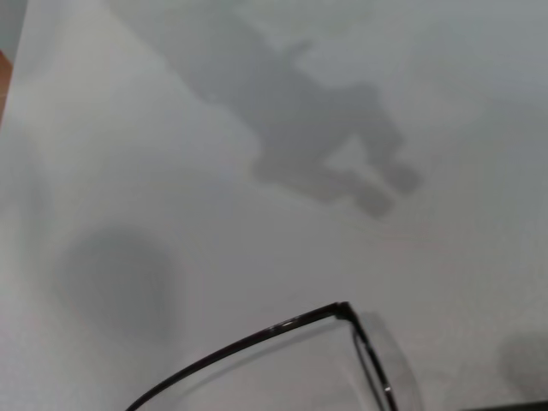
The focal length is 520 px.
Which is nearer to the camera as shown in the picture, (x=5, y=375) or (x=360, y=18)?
(x=5, y=375)

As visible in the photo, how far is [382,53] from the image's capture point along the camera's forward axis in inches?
14.79

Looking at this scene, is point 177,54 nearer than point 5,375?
No

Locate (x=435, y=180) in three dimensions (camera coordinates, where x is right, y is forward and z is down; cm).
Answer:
(9.7, 32.5, -1.7)

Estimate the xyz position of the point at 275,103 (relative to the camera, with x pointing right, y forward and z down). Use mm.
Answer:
(-3, 366, -73)

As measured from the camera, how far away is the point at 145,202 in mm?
342

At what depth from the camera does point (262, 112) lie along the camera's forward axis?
1.192 feet

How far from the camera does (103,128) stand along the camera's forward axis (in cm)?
37.2

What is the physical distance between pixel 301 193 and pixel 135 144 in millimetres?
124

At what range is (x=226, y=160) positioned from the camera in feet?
1.14

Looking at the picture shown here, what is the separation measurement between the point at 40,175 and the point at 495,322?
0.991 ft

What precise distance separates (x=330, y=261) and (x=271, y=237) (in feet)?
0.13

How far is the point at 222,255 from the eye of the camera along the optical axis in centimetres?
31.8

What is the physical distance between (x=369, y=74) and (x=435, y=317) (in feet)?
0.58

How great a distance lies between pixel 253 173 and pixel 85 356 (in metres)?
0.15

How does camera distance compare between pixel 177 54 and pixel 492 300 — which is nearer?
pixel 492 300

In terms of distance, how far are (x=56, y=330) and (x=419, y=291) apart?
8.42 inches

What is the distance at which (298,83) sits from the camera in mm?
371

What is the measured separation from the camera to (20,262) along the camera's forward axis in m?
0.33

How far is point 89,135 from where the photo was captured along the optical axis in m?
0.37

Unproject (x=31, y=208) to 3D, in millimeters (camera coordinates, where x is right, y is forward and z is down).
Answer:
(-166, 349, 1)
